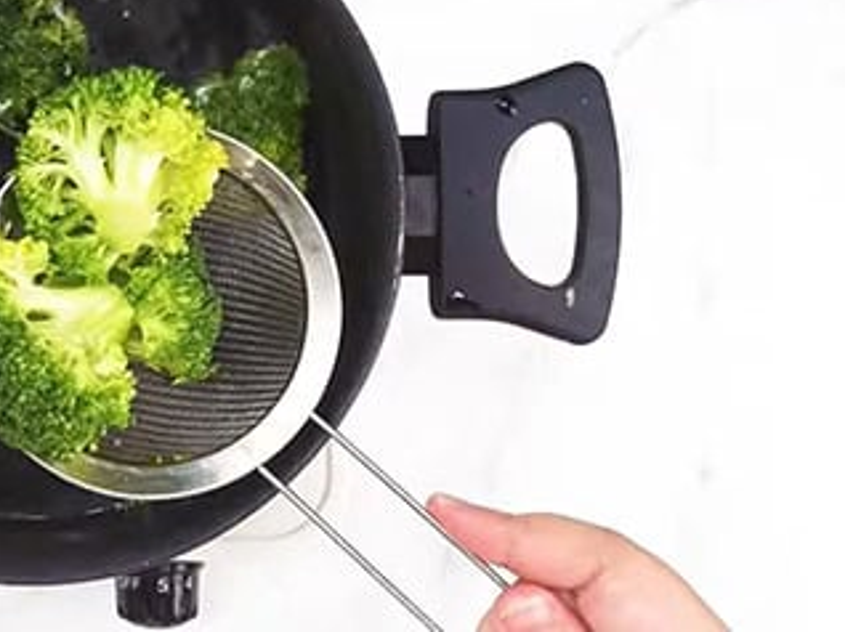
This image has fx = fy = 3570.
Distance of the spot at pixel column 22, row 73 from the lens?
about 117.8cm
Depth to the strainer mesh, please.
about 115.5cm
Can you measure the strainer mesh at column 240, row 346 to the broccoli floret at column 41, row 351?
about 8.5cm
what depth is the broccoli floret at column 41, row 351 at
about 109.9cm
distance from camera to the pot handle at column 474, row 203?
about 111.7cm
Give me the direct distance from the spot at pixel column 333, row 189 to the black pot at column 131, row 6.
about 9.2cm
Distance of the black pot at column 131, row 6 from the lens?
about 120.8cm
